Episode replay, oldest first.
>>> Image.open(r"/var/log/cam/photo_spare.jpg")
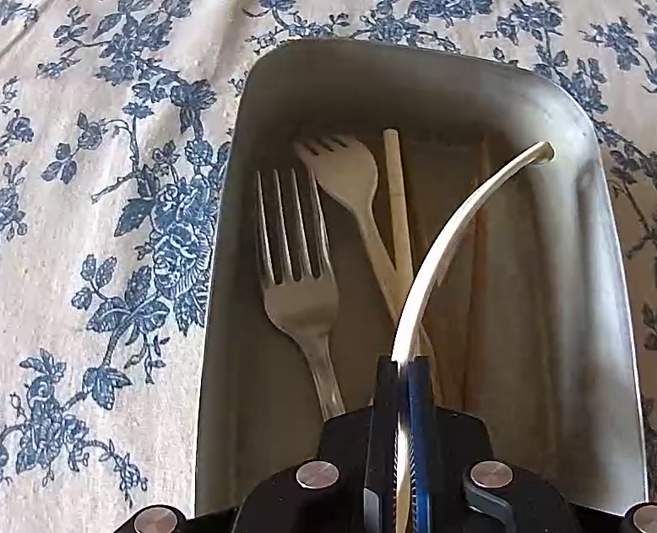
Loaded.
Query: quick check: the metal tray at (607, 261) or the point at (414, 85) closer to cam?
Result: The metal tray at (607, 261), by the look of it.
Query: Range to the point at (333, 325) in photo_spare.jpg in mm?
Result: I'd say 181 mm.
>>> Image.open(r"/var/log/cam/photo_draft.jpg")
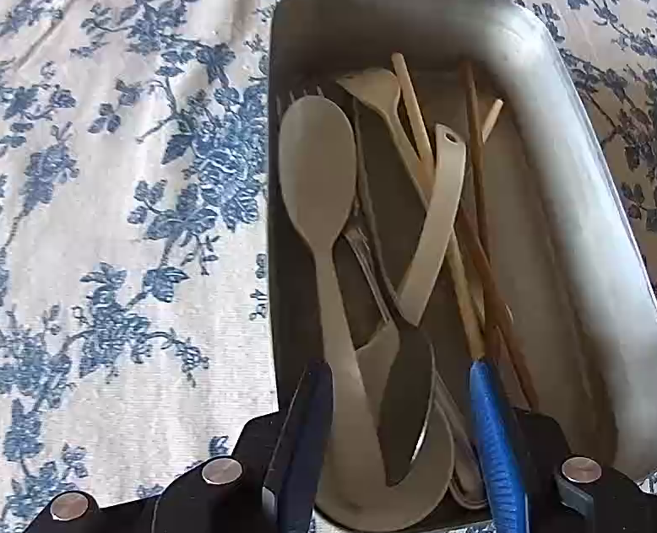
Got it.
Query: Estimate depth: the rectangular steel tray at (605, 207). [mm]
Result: Looks like 166 mm.
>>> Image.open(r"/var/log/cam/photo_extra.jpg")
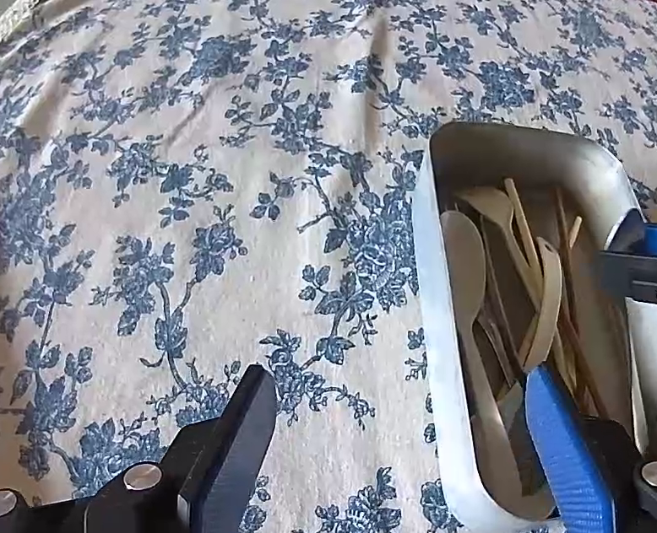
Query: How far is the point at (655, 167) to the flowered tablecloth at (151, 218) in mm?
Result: About 368 mm.
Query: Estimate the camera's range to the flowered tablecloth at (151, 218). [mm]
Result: It's roughly 288 mm from the lens.
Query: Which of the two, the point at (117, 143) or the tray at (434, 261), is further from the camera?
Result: The point at (117, 143) is further away.
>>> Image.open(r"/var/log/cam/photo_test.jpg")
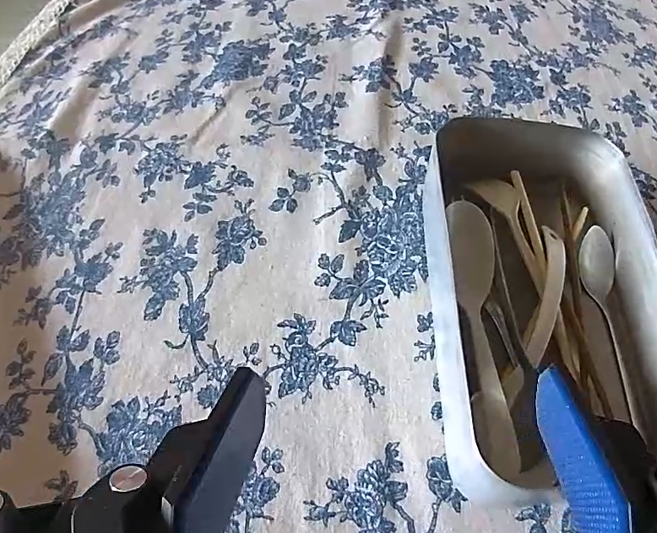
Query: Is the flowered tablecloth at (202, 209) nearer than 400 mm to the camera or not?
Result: Yes
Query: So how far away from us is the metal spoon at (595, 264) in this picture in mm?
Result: 277 mm from the camera.
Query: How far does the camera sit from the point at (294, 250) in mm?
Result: That's 296 mm.
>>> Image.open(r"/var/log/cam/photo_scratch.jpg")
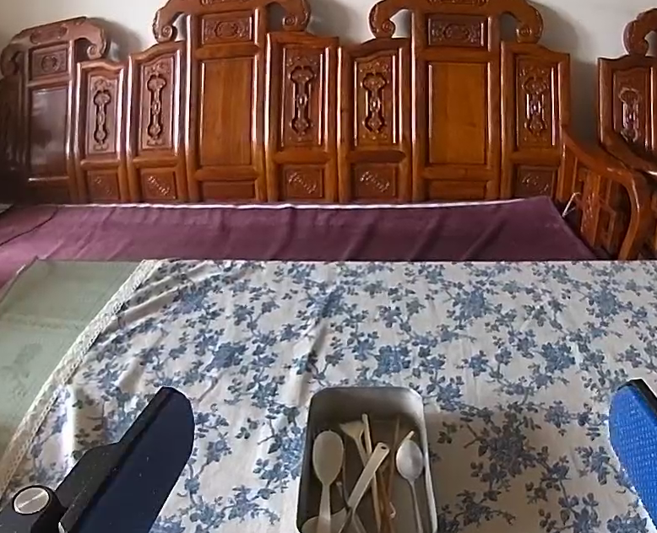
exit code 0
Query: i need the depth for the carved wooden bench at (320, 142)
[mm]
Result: I'd estimate 1516 mm.
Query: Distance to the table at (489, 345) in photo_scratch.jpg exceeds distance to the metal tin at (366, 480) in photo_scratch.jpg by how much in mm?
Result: Depth difference is 222 mm.
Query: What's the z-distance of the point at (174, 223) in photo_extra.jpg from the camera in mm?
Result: Depth: 286 mm.
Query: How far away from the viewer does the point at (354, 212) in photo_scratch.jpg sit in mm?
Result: It's roughly 1442 mm from the lens.
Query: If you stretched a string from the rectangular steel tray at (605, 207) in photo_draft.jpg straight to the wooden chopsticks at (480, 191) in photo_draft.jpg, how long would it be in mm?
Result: Just about 61 mm.
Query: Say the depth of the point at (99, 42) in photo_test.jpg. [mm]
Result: 419 mm or so.
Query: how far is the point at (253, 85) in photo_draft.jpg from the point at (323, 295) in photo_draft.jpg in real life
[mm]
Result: Looks like 123 mm.
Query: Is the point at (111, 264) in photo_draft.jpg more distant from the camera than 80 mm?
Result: Yes
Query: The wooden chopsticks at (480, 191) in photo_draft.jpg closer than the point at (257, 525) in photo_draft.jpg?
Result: No
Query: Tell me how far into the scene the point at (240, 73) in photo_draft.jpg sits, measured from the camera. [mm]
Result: Roughly 245 mm.
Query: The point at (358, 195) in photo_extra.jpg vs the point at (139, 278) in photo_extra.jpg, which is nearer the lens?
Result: the point at (139, 278) in photo_extra.jpg
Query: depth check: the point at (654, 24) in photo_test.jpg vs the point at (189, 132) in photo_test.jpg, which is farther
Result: The point at (654, 24) in photo_test.jpg sits farther back.
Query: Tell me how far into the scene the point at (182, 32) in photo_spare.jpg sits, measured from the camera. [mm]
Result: 230 mm.
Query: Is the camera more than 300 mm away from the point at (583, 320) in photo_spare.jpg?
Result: No
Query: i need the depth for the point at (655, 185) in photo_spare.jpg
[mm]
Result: About 224 mm from the camera.
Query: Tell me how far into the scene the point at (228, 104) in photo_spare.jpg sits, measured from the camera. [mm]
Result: Depth: 215 mm.
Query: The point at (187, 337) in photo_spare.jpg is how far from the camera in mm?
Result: Roughly 177 mm from the viewpoint.
